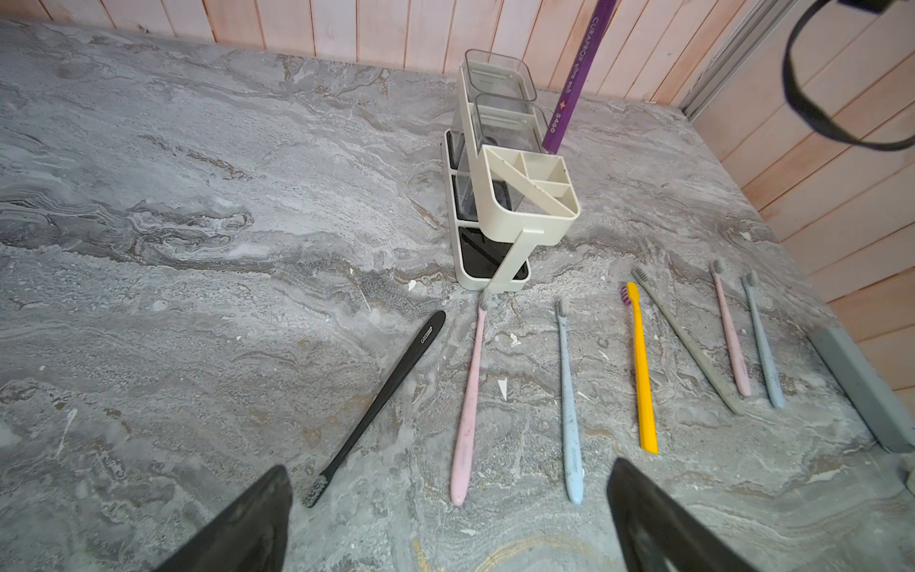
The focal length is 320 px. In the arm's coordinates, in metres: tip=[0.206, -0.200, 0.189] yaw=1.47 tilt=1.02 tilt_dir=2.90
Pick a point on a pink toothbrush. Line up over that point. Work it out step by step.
Pink toothbrush: pixel (470, 390)
Where the gripper would land: (396, 488)
Offset right in the image ≈ 0.059 m
Offset up in the image ≈ 0.071 m
Image right, in the arm's axes = (cos(yaw), sin(yaw)) = (cos(1.47), sin(1.47)) = (0.101, 0.995)
Image up, in the arm's axes = (-sin(yaw), cos(yaw)) = (-0.995, 0.101)
Move = offset right * image right + offset up * image up = 0.059 * (0.101, 0.995) + 0.071 * (-0.995, 0.101) = (-0.065, 0.066) m
Goal = tip + move = (0.206, -0.200) + (-0.065, 0.066) = (0.141, -0.134) m
Length of the move = sqrt((-0.065)^2 + 0.066^2) = 0.093 m
Lined up to begin with (within 0.02 m)? 0.093 >= 0.02, so no
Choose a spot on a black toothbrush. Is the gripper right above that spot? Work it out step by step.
Black toothbrush: pixel (387, 390)
Where the gripper would land: (396, 488)
Offset right in the image ≈ -0.014 m
Offset up in the image ≈ 0.068 m
Image right, in the arm's axes = (cos(yaw), sin(yaw)) = (cos(1.47), sin(1.47)) = (0.101, 0.995)
Image up, in the arm's axes = (-sin(yaw), cos(yaw)) = (-0.995, 0.101)
Move = offset right * image right + offset up * image up = -0.014 * (0.101, 0.995) + 0.068 * (-0.995, 0.101) = (-0.069, -0.007) m
Goal = tip + move = (0.206, -0.200) + (-0.069, -0.007) = (0.137, -0.207) m
Length of the move = sqrt((-0.069)^2 + (-0.007)^2) = 0.069 m
Lined up (within 0.02 m)? 0.069 >= 0.02, so no
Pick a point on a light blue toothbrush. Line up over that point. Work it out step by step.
Light blue toothbrush: pixel (567, 397)
Where the gripper would land: (396, 488)
Offset right in the image ≈ 0.155 m
Offset up in the image ≈ 0.071 m
Image right, in the arm's axes = (cos(yaw), sin(yaw)) = (cos(1.47), sin(1.47)) = (0.101, 0.995)
Image up, in the arm's axes = (-sin(yaw), cos(yaw)) = (-0.995, 0.101)
Move = offset right * image right + offset up * image up = 0.155 * (0.101, 0.995) + 0.071 * (-0.995, 0.101) = (-0.055, 0.161) m
Goal = tip + move = (0.206, -0.200) + (-0.055, 0.161) = (0.151, -0.039) m
Length of the move = sqrt((-0.055)^2 + 0.161^2) = 0.170 m
Lined up to begin with (within 0.02 m)? 0.170 >= 0.02, so no
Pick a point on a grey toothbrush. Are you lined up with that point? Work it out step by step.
Grey toothbrush: pixel (688, 342)
Where the gripper would land: (396, 488)
Offset right in the image ≈ 0.324 m
Offset up in the image ≈ 0.139 m
Image right, in the arm's axes = (cos(yaw), sin(yaw)) = (cos(1.47), sin(1.47)) = (0.101, 0.995)
Image up, in the arm's axes = (-sin(yaw), cos(yaw)) = (-0.995, 0.101)
Move = offset right * image right + offset up * image up = 0.324 * (0.101, 0.995) + 0.139 * (-0.995, 0.101) = (-0.106, 0.336) m
Goal = tip + move = (0.206, -0.200) + (-0.106, 0.336) = (0.100, 0.136) m
Length of the move = sqrt((-0.106)^2 + 0.336^2) = 0.352 m
Lined up (within 0.02 m)? 0.352 >= 0.02, so no
